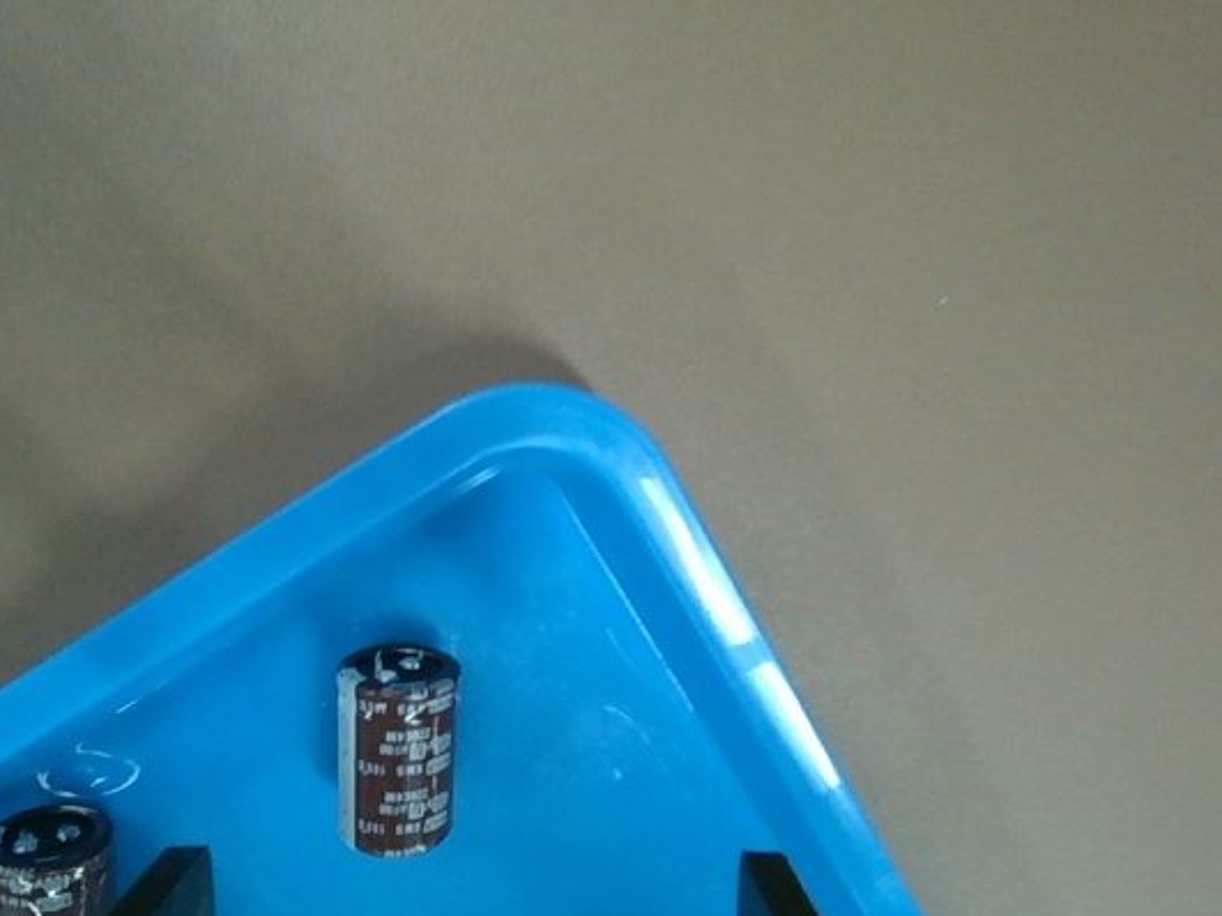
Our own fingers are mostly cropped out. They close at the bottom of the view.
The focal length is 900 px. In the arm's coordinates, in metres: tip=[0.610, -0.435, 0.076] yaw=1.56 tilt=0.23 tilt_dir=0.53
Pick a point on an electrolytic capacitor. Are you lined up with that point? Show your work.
Electrolytic capacitor: pixel (399, 689)
Spot straight below the gripper: (460, 747)
Offset right in the picture ≈ -0.014 m
Offset up in the picture ≈ 0.020 m
Picture right, in the arm's axes = (cos(yaw), sin(yaw)) = (cos(1.56), sin(1.56)) = (0.011, 1.000)
Picture up, in the arm's axes = (-sin(yaw), cos(yaw)) = (-1.000, 0.011)
Move = offset right × picture right + offset up × picture up = -0.014 × (0.011, 1.000) + 0.020 × (-1.000, 0.011) = (-0.020, -0.014) m
New position = tip + move = (0.610, -0.435) + (-0.020, -0.014) = (0.590, -0.449) m
Distance to move = √((-0.020)² + (-0.014)²) = 0.024 m
Lined up (within 0.02 m)? 0.024 ≥ 0.02, so no
